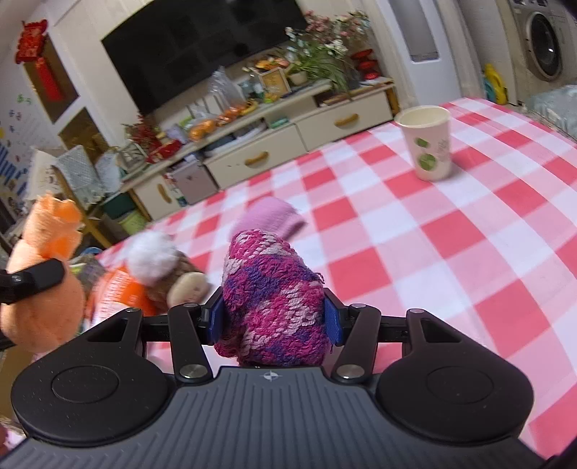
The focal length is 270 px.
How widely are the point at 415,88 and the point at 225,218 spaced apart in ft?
3.881

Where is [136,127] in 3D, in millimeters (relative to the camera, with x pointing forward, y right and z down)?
(1455, -866, -641)

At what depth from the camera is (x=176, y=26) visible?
1.111 meters

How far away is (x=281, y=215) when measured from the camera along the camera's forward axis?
0.338 meters

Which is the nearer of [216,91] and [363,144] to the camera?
[363,144]

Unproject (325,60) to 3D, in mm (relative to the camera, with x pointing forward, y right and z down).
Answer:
(1172, 262, -863)

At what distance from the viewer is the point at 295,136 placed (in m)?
1.269

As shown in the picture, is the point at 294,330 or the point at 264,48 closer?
the point at 294,330

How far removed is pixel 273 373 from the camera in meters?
0.056

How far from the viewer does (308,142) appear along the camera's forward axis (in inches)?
50.68

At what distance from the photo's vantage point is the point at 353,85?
46.88 inches

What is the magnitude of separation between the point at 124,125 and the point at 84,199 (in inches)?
21.38

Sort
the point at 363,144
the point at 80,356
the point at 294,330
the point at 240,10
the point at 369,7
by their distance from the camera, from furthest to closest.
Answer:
the point at 240,10, the point at 369,7, the point at 363,144, the point at 294,330, the point at 80,356

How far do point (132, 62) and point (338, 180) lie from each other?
1.529m

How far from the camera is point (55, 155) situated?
1.272m

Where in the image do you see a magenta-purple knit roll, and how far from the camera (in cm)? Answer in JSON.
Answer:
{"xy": [273, 295], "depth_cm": 11.4}

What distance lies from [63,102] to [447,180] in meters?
2.194

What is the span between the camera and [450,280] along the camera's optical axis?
0.190m
